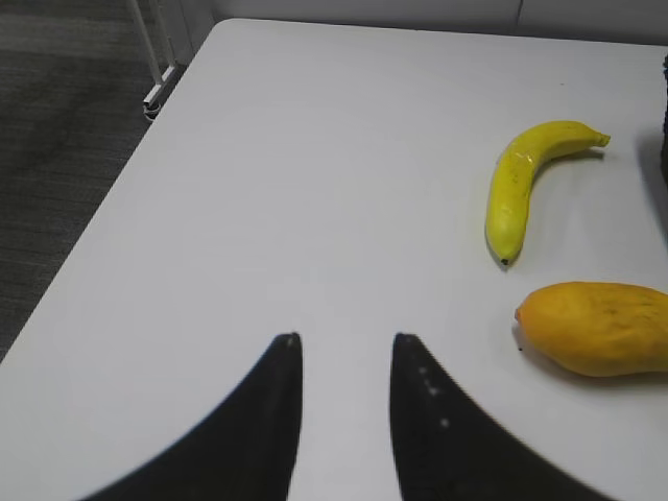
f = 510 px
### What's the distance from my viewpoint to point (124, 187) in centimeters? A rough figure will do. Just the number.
46

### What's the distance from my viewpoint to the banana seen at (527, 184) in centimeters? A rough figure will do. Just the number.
40

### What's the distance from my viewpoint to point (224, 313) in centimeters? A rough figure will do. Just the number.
37

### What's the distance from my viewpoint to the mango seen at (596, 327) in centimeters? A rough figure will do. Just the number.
30

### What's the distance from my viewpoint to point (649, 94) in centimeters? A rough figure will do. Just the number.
50

